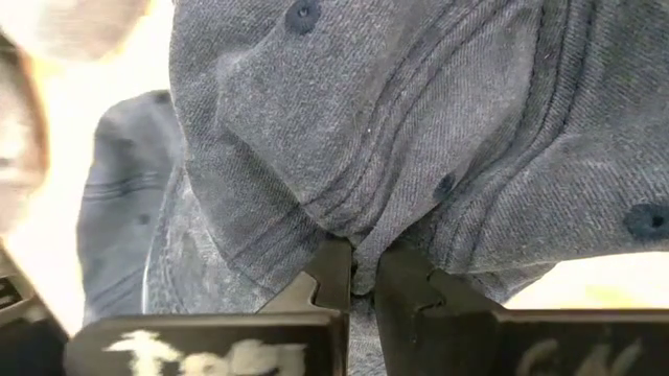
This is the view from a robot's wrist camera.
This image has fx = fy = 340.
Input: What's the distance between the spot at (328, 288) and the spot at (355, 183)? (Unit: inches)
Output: 1.2
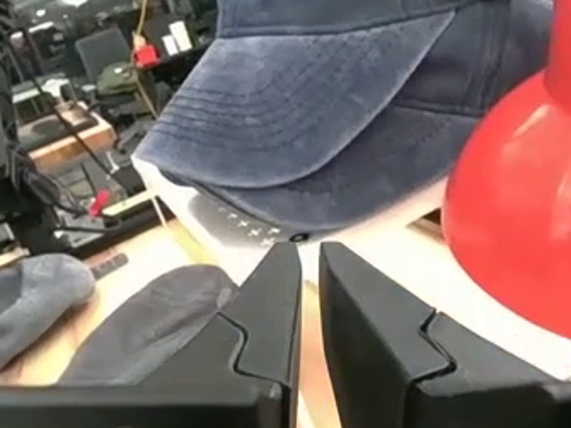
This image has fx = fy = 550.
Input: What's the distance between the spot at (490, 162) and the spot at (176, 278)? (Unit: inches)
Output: 12.8
